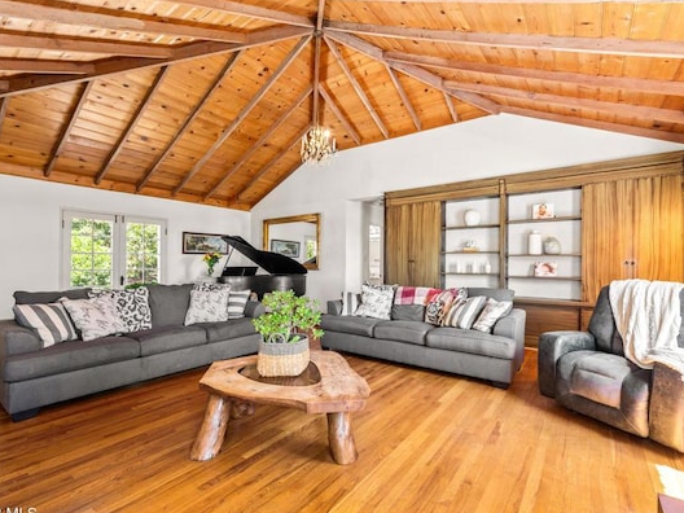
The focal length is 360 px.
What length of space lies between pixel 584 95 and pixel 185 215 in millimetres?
6725

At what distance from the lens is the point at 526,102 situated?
432 cm

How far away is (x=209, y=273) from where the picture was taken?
6938 mm

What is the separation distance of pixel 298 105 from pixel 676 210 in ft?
16.4

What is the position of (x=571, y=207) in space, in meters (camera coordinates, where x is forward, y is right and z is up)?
(4.53, 3.00, 0.63)

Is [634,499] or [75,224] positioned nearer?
[634,499]

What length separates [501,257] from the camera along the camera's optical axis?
190 inches

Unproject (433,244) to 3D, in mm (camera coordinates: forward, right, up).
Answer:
(5505, 1434, 188)

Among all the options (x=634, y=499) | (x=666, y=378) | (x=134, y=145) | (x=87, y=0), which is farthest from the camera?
(x=134, y=145)

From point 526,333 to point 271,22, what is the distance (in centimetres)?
472

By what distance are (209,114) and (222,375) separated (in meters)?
4.21

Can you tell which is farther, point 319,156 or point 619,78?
point 319,156

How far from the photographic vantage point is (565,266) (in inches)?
180

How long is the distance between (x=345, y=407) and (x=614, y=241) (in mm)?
3915

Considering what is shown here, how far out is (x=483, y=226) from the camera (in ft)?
16.6

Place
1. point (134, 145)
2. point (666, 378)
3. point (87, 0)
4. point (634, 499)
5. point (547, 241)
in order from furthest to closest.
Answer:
point (134, 145)
point (547, 241)
point (87, 0)
point (666, 378)
point (634, 499)

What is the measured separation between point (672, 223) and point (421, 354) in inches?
120

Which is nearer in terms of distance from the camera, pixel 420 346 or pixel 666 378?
pixel 666 378

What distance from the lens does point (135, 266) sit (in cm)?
654

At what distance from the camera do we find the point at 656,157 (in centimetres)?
377

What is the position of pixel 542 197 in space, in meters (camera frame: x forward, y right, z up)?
(4.78, 2.75, 0.80)

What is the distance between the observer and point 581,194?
4398mm

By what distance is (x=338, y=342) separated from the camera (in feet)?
15.1
